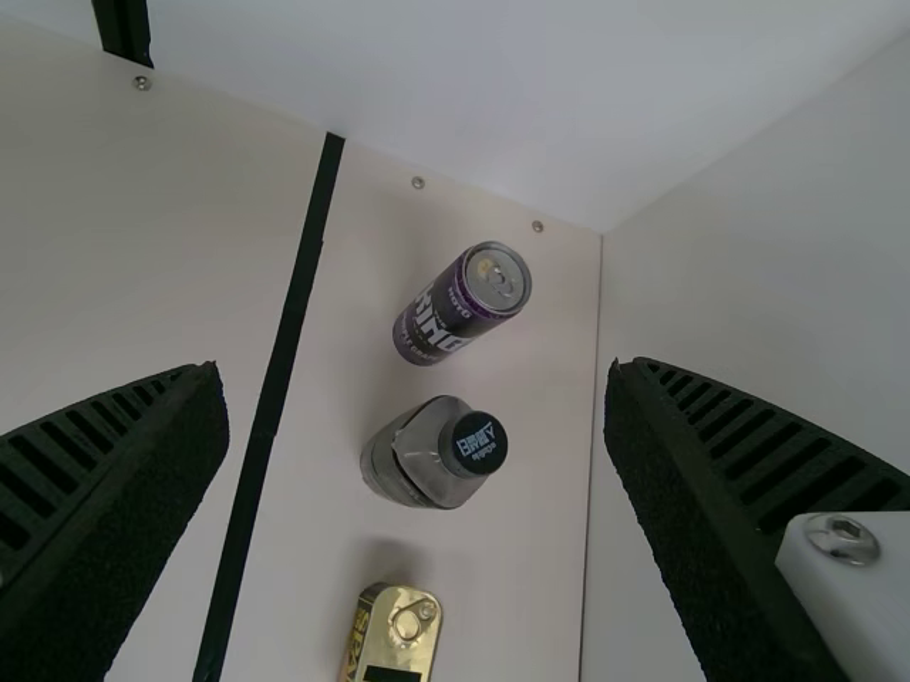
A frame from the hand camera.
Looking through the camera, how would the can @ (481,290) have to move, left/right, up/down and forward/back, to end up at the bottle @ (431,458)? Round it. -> 3 centimeters to the left / 11 centimeters down / 3 centimeters back.
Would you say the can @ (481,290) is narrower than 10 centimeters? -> Yes.
